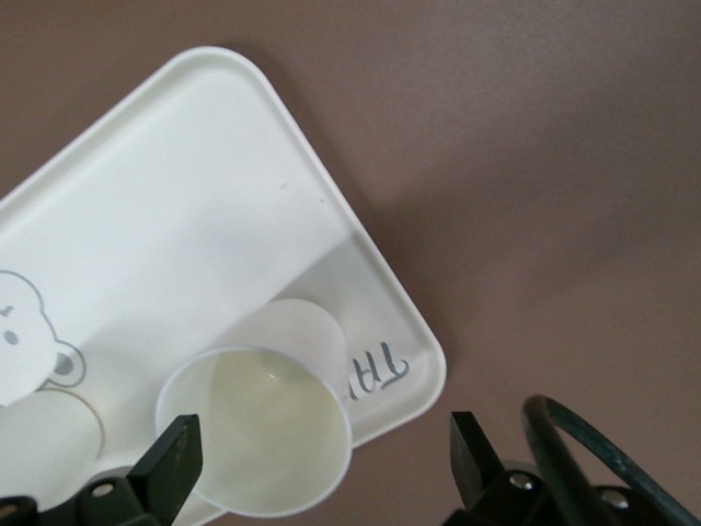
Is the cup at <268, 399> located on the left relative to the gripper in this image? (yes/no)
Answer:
yes
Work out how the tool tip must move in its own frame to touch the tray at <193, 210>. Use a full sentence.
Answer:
My fingers reach the tray once I move 0.074 m left, 0.081 m up and 0.073 m forward.
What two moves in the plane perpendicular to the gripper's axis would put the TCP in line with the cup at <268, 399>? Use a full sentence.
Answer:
The in-plane displacement from the gripper axis to the cup at <268, 399> amounts to 0.034 m left and 0.020 m down.
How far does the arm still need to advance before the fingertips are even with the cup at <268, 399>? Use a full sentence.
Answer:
The forward distance from the fingertips along the gripper's pointing direction to the cup at <268, 399> is 0.062 m.
